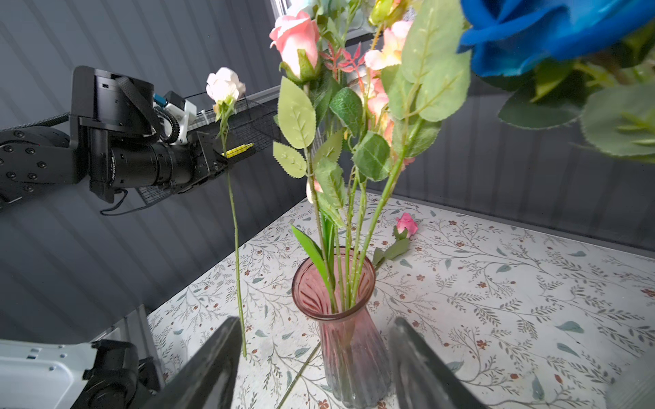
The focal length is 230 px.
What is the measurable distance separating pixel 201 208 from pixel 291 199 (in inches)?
13.30

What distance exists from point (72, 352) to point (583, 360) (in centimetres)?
71.3

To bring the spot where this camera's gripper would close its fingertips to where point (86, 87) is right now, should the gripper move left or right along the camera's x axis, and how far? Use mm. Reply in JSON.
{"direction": "left", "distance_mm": 241}

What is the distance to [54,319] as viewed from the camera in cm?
52.7

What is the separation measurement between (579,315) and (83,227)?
0.971 m

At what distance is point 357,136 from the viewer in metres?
0.218

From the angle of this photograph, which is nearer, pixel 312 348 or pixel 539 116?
pixel 539 116

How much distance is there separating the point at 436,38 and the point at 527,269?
0.488 metres

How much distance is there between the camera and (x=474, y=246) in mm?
514

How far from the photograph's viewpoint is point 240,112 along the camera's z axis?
2.301 ft

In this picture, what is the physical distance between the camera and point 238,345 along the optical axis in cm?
8.1

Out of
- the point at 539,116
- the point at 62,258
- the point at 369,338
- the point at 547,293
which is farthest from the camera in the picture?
the point at 62,258

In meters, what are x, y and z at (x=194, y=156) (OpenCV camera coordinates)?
(-0.184, -0.061, 0.351)

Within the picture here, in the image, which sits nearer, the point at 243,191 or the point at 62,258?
the point at 62,258

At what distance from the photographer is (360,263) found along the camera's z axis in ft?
0.780

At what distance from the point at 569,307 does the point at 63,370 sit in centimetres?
74.8

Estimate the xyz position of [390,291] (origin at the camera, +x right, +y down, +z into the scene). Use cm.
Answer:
(15.5, 18.1, 47.8)

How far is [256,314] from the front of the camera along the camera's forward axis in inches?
20.29

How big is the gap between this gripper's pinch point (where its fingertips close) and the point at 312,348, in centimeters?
38.8

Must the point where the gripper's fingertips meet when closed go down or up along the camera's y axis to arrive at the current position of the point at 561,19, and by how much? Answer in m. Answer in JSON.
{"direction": "up", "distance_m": 0.116}

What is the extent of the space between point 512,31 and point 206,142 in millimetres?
360

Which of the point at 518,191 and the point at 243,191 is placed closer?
the point at 518,191

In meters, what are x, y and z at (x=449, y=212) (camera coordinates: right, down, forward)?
(0.363, 0.035, 0.621)

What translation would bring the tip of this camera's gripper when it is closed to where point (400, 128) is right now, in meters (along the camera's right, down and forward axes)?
(0.074, -0.107, 0.102)

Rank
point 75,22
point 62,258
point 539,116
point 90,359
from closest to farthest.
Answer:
point 539,116 < point 90,359 < point 75,22 < point 62,258

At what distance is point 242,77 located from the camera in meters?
0.703

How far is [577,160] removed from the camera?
44.0cm
